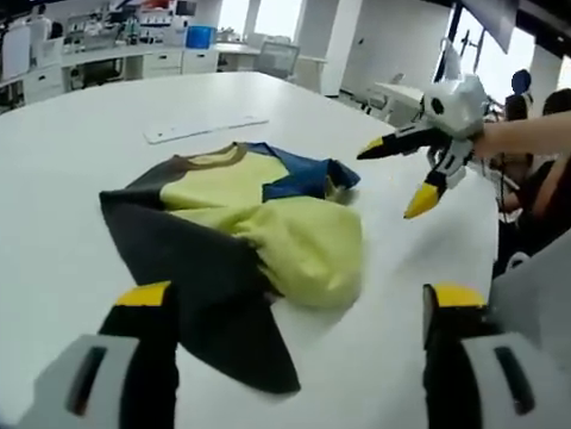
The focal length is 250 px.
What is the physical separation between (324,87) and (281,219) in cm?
447.8

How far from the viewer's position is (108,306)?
18.1 cm

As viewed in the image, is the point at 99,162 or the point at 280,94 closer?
the point at 99,162

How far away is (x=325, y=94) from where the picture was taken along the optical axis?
4.187 m

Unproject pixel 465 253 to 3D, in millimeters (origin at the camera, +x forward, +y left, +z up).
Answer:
(323, -285, -72)

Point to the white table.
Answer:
(13, 224)

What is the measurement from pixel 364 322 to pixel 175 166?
334 mm

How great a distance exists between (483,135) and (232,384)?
408mm

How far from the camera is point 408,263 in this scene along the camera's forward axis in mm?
295

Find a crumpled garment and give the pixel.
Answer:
(251,218)

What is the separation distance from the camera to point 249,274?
0.218 metres

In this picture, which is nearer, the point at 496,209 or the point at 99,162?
the point at 99,162

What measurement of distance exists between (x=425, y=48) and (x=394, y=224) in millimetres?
4990

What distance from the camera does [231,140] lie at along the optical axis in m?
0.476

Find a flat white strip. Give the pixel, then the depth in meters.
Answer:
[204, 129], 0.493 meters

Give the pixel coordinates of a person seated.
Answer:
(548, 172)

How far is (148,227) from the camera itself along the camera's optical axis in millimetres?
247

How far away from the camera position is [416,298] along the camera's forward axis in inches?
9.94

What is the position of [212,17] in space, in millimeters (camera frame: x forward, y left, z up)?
(5374, 2243, 5590)

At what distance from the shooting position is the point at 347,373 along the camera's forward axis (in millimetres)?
182

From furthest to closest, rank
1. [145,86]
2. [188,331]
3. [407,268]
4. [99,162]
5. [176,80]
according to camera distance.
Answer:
[176,80] → [145,86] → [99,162] → [407,268] → [188,331]
